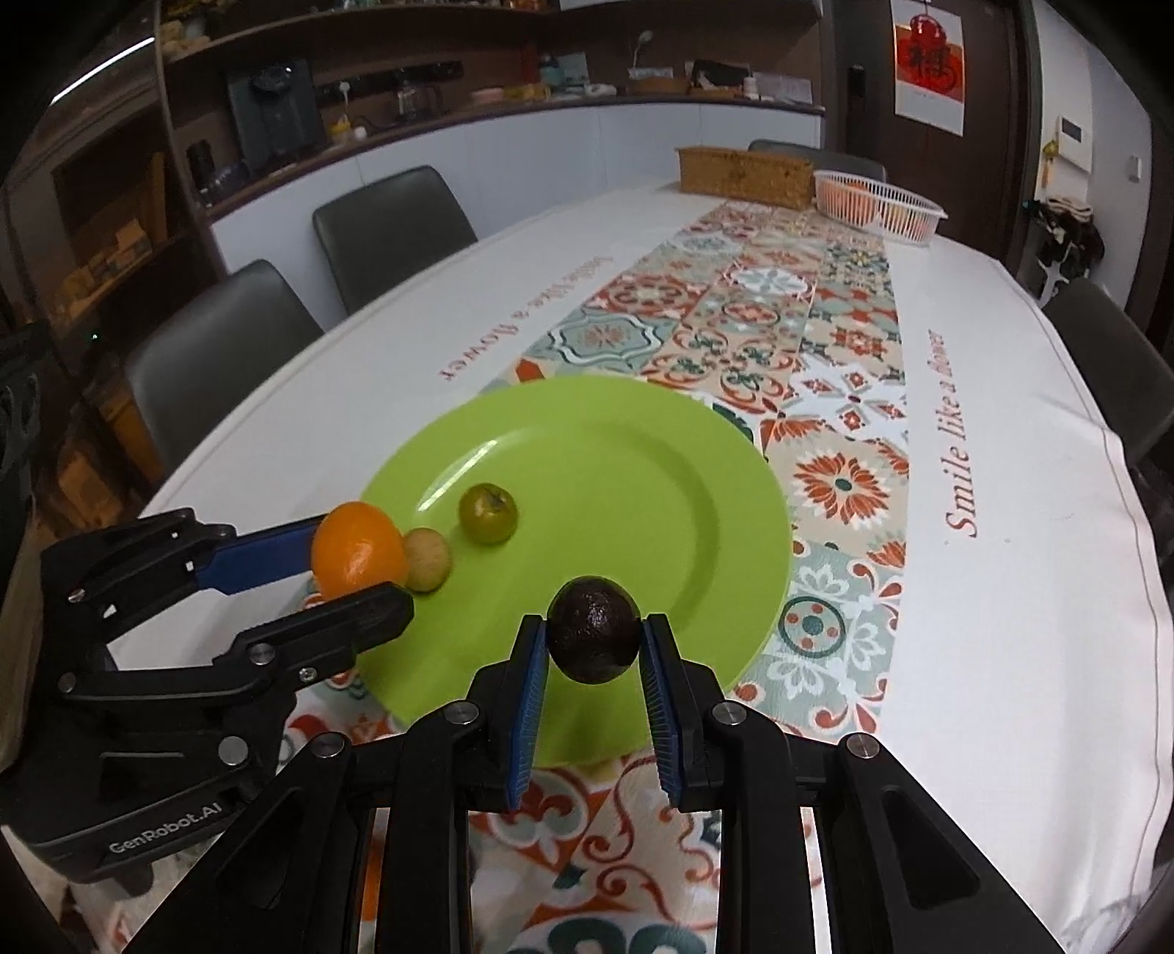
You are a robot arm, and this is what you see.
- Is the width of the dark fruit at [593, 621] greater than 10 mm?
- Yep
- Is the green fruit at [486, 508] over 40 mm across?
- Nope
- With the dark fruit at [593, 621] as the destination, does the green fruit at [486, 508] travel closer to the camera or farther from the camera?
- Closer
